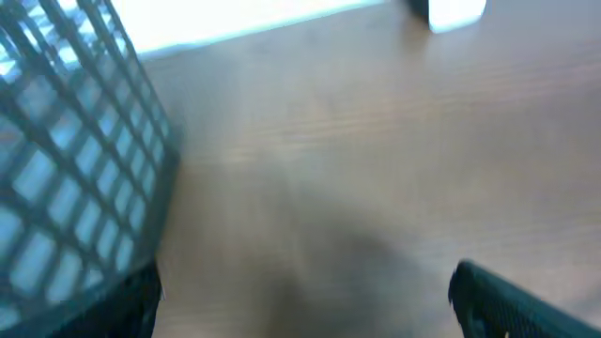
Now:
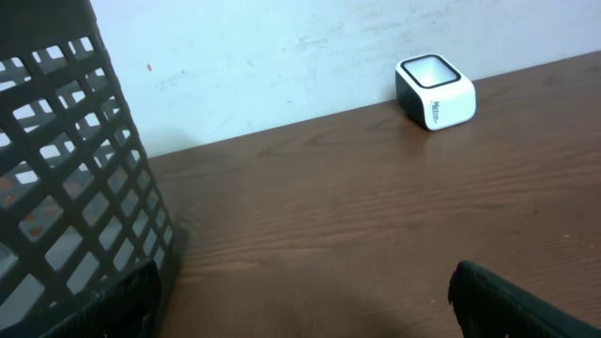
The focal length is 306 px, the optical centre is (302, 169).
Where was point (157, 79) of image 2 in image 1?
out of view
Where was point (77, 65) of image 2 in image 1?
out of view
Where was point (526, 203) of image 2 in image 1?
[519, 103]
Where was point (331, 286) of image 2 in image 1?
[325, 175]
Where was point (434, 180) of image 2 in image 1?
[432, 81]
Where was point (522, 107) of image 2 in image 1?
[534, 7]
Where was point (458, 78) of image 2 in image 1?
out of view
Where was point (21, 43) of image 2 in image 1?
out of view
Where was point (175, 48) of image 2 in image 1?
out of view
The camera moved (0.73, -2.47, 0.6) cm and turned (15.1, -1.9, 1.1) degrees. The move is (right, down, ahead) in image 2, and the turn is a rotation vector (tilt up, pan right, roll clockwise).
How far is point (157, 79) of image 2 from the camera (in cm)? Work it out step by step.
Same point in image 1: out of view, so can't triangulate
Depth by eye ≈ 54.0 cm
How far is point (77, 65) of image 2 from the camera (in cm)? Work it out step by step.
Same point in image 1: out of view, so can't triangulate
Depth by eye ≈ 20.8 cm
